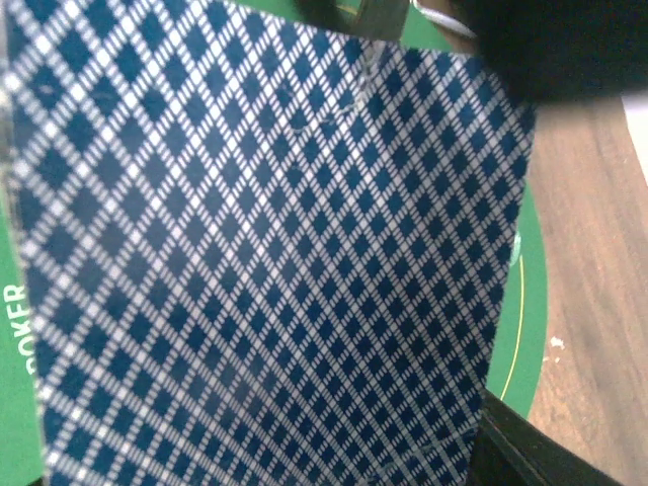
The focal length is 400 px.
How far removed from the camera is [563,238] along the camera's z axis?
42.9cm

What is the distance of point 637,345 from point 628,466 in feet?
0.433

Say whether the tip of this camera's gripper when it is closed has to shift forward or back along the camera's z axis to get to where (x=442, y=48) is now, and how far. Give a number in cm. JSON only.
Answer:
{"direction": "forward", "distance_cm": 28.8}

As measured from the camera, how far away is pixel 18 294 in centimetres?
20.7

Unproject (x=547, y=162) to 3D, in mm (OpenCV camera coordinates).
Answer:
(252, -90, 439)

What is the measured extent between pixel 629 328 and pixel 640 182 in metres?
0.204

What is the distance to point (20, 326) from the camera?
0.205 metres

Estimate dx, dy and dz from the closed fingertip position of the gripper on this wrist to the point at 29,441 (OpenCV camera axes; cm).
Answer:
(-15.1, 6.8, 10.5)

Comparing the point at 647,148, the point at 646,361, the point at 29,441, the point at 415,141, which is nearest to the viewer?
the point at 415,141

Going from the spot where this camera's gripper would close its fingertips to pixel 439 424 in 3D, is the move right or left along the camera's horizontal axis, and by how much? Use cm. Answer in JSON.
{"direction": "right", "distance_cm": 1.7}

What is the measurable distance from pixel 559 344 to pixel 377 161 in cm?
43.2

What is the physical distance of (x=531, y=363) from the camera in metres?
0.372

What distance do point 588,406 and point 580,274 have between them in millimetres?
137

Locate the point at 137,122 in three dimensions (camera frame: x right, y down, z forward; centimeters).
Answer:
(-2.0, -1.3, 4.3)

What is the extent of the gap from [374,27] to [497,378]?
34.1 centimetres

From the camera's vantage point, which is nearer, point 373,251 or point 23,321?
point 373,251

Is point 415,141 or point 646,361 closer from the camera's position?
point 415,141

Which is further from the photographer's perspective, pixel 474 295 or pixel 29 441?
pixel 29 441

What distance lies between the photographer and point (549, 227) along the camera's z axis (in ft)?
1.381

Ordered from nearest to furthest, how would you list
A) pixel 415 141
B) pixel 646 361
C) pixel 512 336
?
pixel 415 141 → pixel 512 336 → pixel 646 361

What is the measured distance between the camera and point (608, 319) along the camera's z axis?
441mm

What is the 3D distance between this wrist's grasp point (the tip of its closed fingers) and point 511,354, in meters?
0.326

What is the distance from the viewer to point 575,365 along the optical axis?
1.325 ft

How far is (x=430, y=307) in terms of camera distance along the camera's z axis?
58 mm

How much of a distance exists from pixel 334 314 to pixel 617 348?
0.519 meters

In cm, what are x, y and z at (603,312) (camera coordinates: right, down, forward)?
(31.8, 7.8, 44.0)

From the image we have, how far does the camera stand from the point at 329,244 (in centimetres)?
5.2
